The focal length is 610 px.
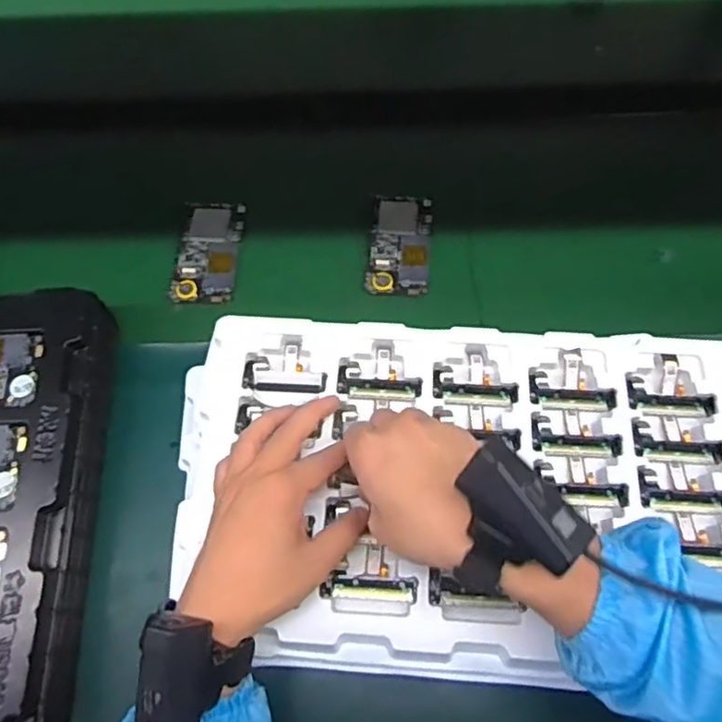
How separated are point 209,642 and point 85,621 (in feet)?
0.705

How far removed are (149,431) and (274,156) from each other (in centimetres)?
32.8

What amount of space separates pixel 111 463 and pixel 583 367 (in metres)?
0.415

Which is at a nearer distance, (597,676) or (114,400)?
(597,676)

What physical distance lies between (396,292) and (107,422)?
301 mm

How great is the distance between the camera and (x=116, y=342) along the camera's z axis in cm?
58.5

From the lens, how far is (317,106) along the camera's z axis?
2.273 feet

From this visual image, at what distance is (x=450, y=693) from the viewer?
0.479 m

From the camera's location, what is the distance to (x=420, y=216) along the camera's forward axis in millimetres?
655

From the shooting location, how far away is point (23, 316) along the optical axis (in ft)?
1.751

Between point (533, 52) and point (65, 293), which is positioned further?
point (533, 52)

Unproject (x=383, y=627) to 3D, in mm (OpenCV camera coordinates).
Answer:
(15, 181, 427)

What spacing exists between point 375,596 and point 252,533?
11.0cm

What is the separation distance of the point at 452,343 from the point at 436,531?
19.4 centimetres

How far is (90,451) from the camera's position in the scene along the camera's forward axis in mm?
534

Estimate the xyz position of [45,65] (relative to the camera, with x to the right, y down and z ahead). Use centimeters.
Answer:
(-41.1, -38.6, 77.6)

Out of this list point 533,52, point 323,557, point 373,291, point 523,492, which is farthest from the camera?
point 533,52

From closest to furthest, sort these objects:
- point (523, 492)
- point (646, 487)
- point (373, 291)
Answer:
1. point (523, 492)
2. point (646, 487)
3. point (373, 291)

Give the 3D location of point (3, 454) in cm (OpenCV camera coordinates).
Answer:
(-28.9, 7.5, 49.7)

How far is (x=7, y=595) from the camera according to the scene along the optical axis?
1.495 ft

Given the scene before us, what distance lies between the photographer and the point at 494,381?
19.67 inches

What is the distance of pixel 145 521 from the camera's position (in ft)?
1.754

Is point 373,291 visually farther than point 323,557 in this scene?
Yes
